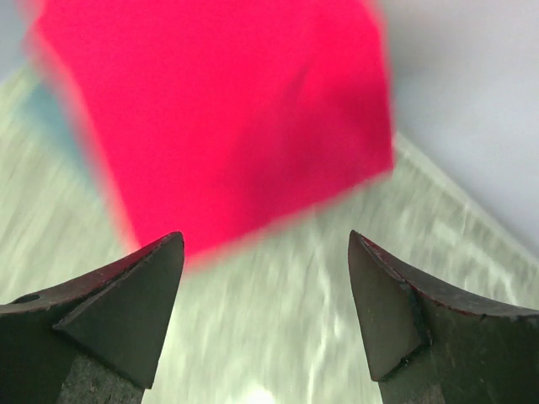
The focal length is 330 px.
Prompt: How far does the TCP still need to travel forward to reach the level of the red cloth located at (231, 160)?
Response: 9 centimeters

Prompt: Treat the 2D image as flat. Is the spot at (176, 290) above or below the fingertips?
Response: below

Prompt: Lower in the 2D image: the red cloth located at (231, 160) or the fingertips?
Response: the fingertips

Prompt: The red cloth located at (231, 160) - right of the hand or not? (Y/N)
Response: N

